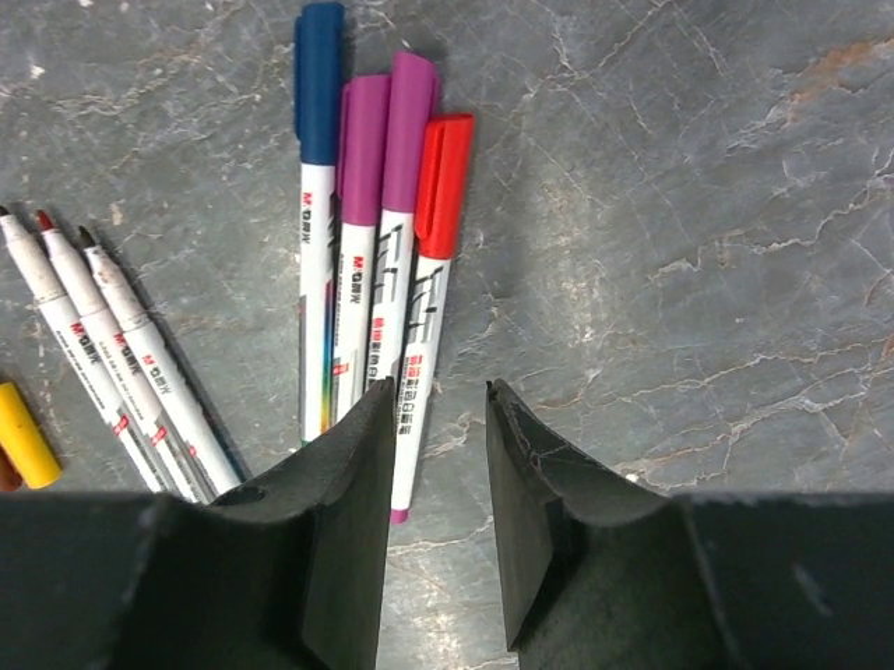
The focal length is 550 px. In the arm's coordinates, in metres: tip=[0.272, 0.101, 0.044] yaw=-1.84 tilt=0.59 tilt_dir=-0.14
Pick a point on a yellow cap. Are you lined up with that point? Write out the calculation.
Yellow cap: pixel (23, 443)
Going straight down, the gripper lands at: (450, 353)
Offset right in the picture ~ -0.157 m
Offset up in the picture ~ -0.036 m
Picture right, in the arm's axes = (cos(yaw), sin(yaw)) = (cos(-1.84), sin(-1.84)) = (-0.266, -0.964)
Picture up, in the arm's axes = (-sin(yaw), cos(yaw)) = (0.964, -0.266)
Move = offset right * picture right + offset up * picture up = -0.157 * (-0.266, -0.964) + (-0.036) * (0.964, -0.266) = (0.007, 0.161) m
New position = tip + move = (0.272, 0.101) + (0.007, 0.161) = (0.279, 0.262) m
Distance to move = sqrt(0.007**2 + 0.161**2) = 0.161 m
Lined up (within 0.02 m)? 0.161 >= 0.02, so no
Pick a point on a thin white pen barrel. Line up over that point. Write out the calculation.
Thin white pen barrel: pixel (429, 285)
Going straight down, the gripper lands at: (450, 353)
Offset right in the picture ~ -0.005 m
Offset up in the picture ~ 0.026 m
Picture right, in the arm's axes = (cos(yaw), sin(yaw)) = (cos(-1.84), sin(-1.84)) = (-0.266, -0.964)
Picture up, in the arm's axes = (-sin(yaw), cos(yaw)) = (0.964, -0.266)
Move = offset right * picture right + offset up * picture up = -0.005 * (-0.266, -0.964) + 0.026 * (0.964, -0.266) = (0.026, -0.002) m
New position = tip + move = (0.272, 0.101) + (0.026, -0.002) = (0.298, 0.099) m
Distance to move = sqrt(0.026**2 + (-0.002)**2) = 0.026 m
Lined up before moving (within 0.02 m)? 0.026 >= 0.02, so no
